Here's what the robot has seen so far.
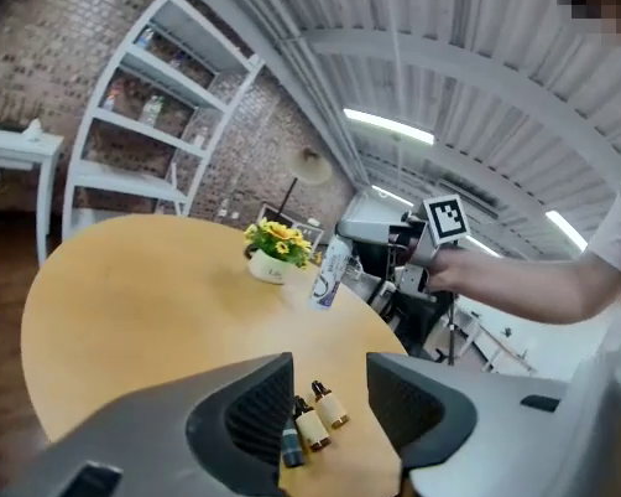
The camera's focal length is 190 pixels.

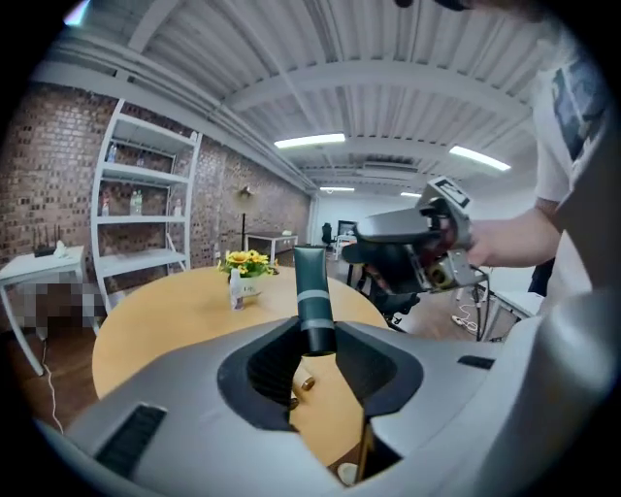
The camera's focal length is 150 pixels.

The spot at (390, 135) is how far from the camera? 7.7 feet
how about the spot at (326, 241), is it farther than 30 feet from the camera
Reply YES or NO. NO
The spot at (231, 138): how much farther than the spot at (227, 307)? 5.8 feet
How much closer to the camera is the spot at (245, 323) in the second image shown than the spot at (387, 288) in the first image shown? 12.7 feet
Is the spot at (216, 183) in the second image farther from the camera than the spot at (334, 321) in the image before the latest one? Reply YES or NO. YES
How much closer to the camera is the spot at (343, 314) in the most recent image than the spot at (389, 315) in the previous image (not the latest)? 2.6 feet
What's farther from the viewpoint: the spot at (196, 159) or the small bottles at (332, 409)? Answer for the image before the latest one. the spot at (196, 159)
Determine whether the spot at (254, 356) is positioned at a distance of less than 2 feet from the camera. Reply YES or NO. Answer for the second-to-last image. YES
